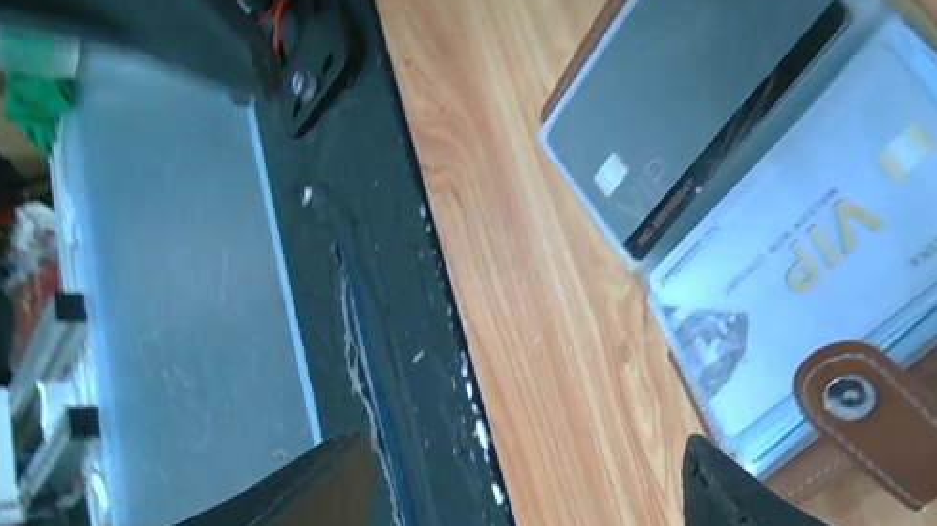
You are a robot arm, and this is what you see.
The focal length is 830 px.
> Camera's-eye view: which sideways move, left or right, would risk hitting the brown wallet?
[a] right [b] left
[a] right
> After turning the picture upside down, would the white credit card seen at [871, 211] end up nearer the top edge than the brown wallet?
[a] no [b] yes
[a] no
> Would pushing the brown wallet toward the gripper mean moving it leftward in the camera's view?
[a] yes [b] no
[a] yes
